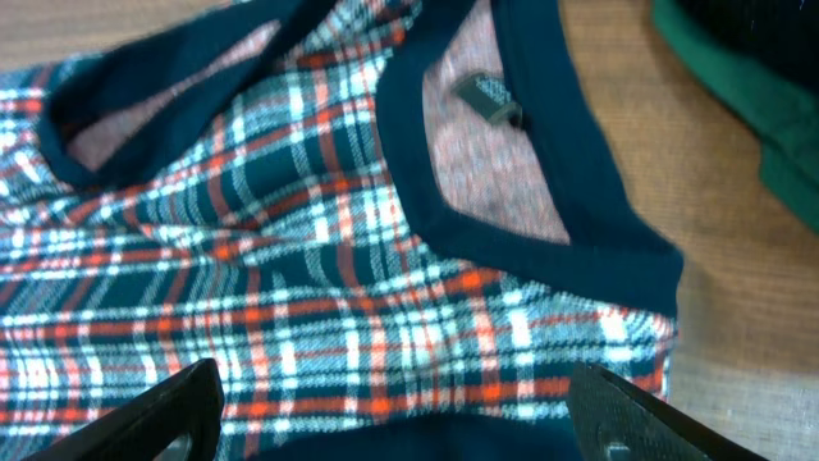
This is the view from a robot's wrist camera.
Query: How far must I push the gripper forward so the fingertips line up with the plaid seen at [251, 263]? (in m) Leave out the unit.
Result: 0.081
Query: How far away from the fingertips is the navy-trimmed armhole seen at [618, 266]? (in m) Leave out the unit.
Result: 0.092
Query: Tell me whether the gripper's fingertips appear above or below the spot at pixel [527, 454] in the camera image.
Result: above
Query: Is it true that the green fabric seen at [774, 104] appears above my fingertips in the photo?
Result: yes
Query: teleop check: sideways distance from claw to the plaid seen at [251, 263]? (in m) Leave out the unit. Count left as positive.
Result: +0.065
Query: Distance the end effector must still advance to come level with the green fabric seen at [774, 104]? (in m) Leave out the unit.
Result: 0.080
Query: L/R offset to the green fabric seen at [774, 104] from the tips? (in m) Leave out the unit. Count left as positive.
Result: -0.131
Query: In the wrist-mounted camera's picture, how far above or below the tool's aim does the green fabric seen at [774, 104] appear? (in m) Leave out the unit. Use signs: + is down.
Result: -0.051
